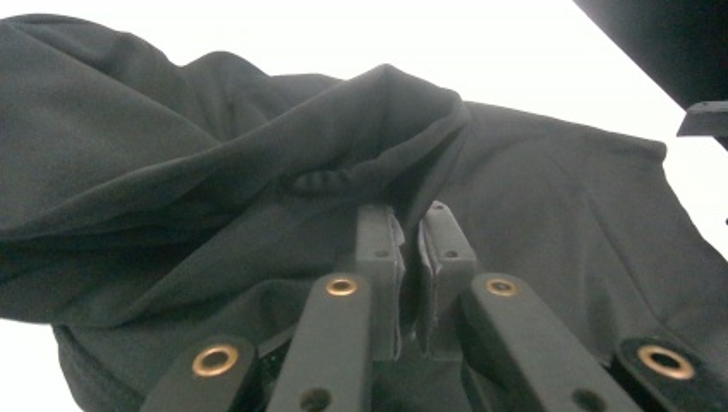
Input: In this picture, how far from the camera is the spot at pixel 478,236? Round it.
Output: Approximately 19 centimeters
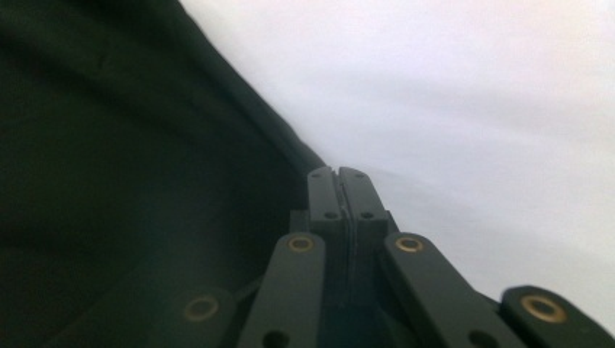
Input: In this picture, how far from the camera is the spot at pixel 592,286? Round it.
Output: Approximately 10 centimeters
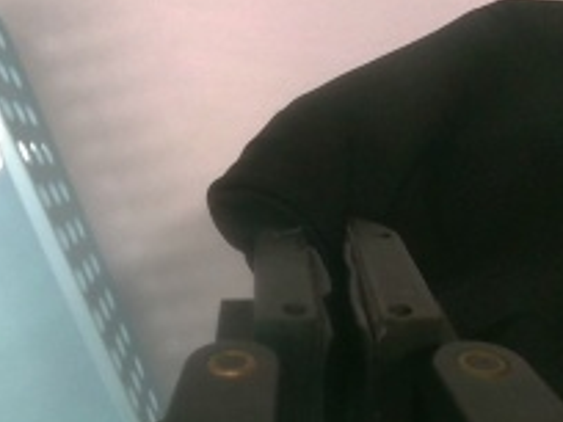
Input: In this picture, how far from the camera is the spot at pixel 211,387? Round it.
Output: Approximately 7 centimeters
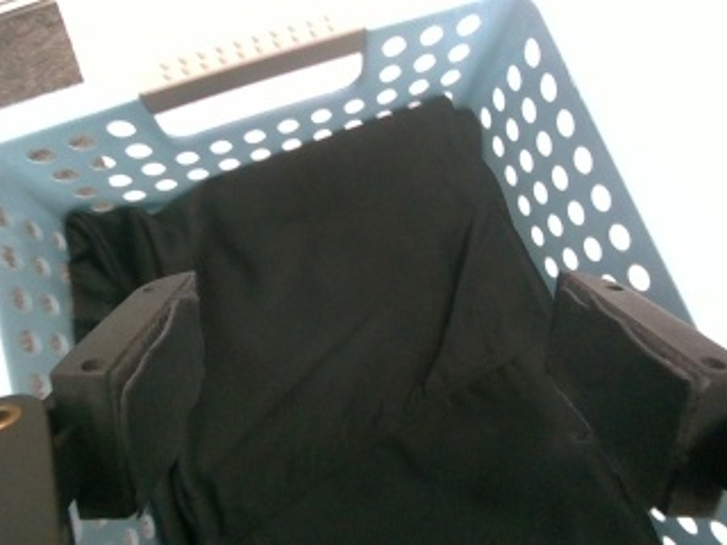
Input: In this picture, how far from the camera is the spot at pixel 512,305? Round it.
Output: Approximately 22 centimeters
